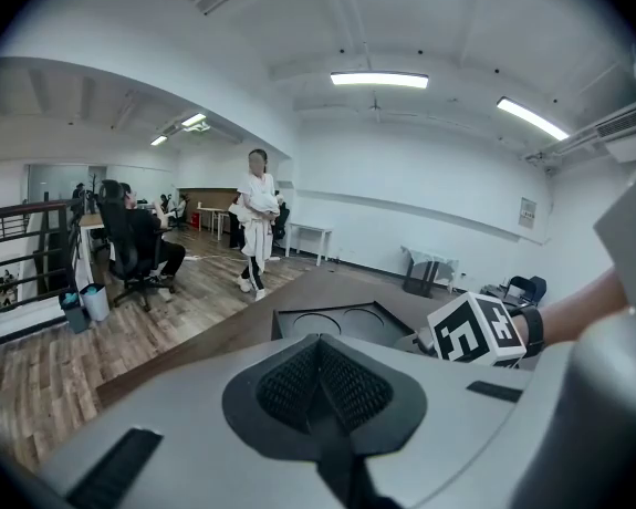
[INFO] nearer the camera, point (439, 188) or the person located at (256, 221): the person located at (256, 221)
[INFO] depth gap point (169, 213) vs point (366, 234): 3 ft
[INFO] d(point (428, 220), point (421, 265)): 3 ft
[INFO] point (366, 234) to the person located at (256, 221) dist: 8 ft
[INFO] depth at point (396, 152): 10 ft
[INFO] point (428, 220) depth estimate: 10 ft
